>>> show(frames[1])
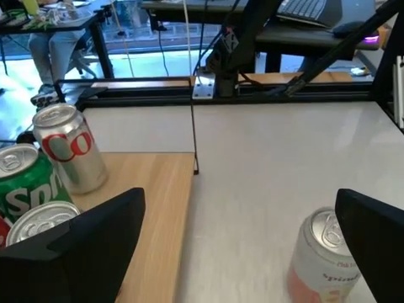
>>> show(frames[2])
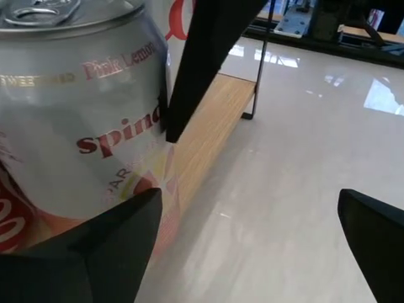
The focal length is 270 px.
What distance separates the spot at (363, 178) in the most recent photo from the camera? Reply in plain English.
Looks like 258 millimeters.
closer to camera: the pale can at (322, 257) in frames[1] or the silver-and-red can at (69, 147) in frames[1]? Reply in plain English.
The pale can sits closer.
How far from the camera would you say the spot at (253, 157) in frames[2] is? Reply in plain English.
That's 276 millimeters.
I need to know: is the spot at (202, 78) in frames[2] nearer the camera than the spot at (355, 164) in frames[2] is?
yes
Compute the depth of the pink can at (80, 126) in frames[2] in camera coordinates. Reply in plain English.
Looks like 75 millimeters.
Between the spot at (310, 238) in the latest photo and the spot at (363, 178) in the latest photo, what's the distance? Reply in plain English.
Roughly 97 millimeters in a straight line.
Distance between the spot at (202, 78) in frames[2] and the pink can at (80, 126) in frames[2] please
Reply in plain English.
36 millimeters or so.
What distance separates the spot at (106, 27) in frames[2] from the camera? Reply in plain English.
About 71 millimeters.
